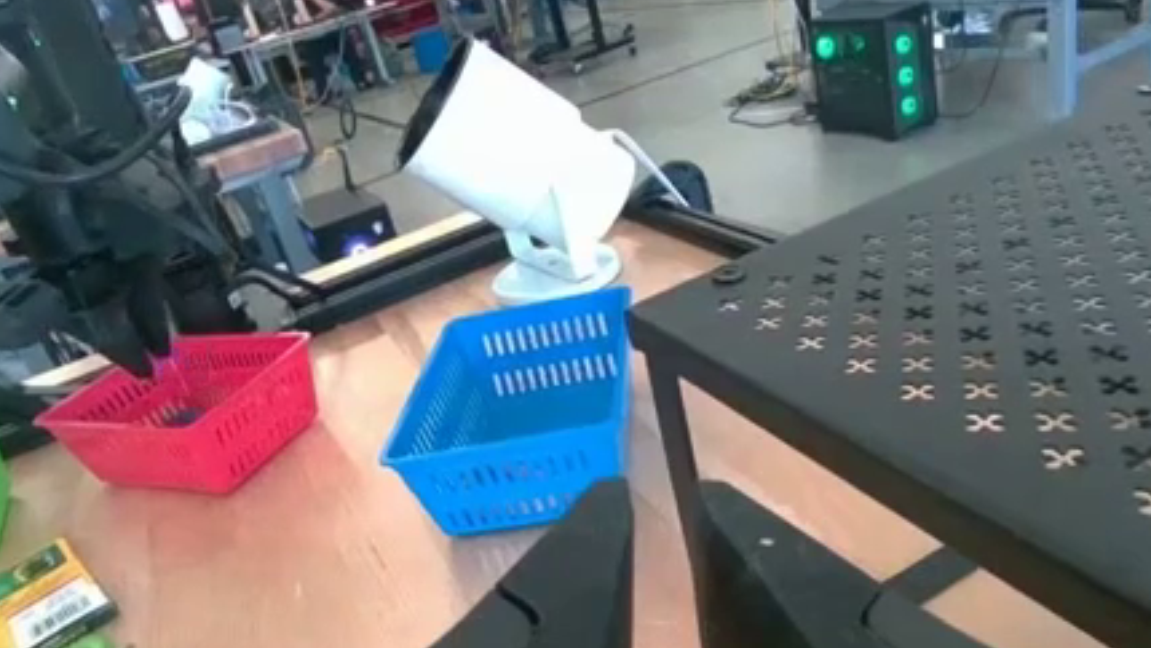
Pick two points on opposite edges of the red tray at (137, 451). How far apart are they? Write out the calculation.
Actual size ≈ 17.3 cm
Opposite edges: (44, 415), (314, 415)
Size in pixels = 314 - 44 = 270 px
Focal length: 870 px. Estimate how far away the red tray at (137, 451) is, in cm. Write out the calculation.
Depth = focal length * actual size / size in pixels = 870 * 17.3 / 270 = 55.7 cm
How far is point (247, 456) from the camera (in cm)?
52.6
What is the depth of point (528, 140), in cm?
59.6
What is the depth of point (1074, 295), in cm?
18.5
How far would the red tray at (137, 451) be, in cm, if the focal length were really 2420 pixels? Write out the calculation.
Depth = focal length * actual size / size in pixels = 2420 * 17.3 / 270 = 155.1 cm
